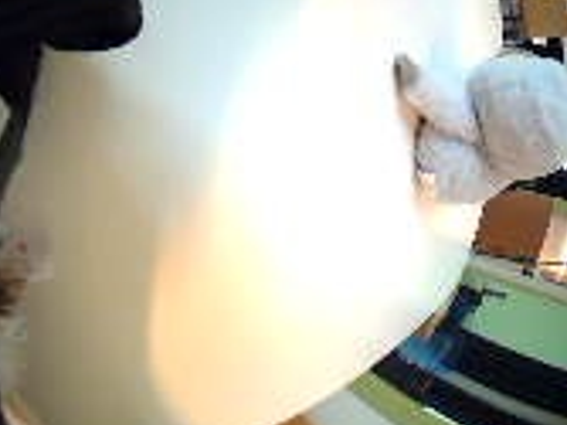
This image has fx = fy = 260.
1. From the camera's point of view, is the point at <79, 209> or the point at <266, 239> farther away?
the point at <266, 239>
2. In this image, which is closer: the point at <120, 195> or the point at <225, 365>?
the point at <120, 195>
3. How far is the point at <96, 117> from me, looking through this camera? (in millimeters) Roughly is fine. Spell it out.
fifty-seven millimetres
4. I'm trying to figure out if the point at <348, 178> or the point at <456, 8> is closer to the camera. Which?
the point at <348, 178>
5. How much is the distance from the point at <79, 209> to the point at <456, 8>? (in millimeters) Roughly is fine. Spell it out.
three hundred twenty-one millimetres
